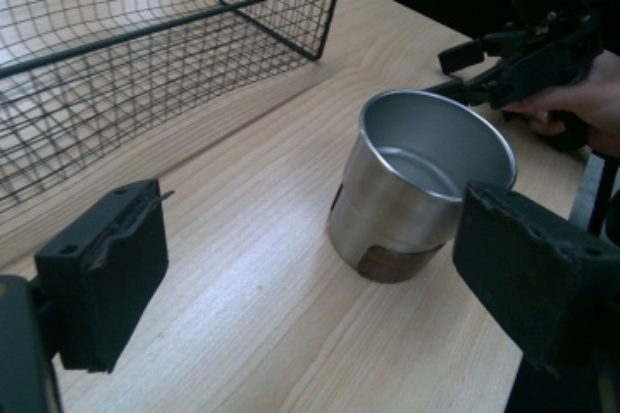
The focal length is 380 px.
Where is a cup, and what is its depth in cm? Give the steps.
Position in the image: (427, 147)
Edges: (332, 241), (474, 111)
Size in pixels = sqrt((474 - 332)^2 + (241 - 111)^2) = 193 px
True size ≈ 10.8 cm
Depth = focal length * true size / size in pixels = 380 * 10.8 / 193 = 21.3 cm
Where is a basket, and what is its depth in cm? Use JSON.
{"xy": [57, 76], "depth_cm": 28.5}
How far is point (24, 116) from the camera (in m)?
0.254
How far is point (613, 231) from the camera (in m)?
0.339
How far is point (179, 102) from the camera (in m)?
0.292
